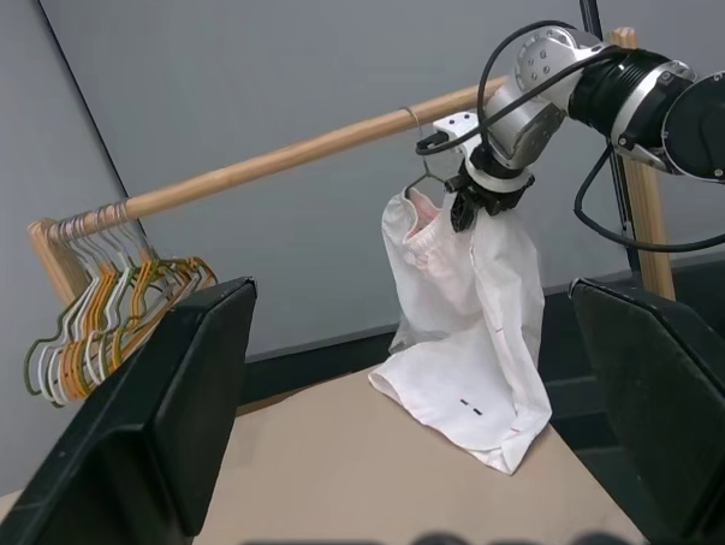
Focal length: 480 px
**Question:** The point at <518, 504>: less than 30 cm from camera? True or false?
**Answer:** False.

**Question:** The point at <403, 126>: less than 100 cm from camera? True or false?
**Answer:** True.

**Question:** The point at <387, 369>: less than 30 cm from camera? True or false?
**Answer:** False.

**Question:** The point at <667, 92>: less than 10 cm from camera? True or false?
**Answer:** False.

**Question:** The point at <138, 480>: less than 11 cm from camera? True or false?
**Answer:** True.

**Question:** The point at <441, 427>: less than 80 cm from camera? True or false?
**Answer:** True.

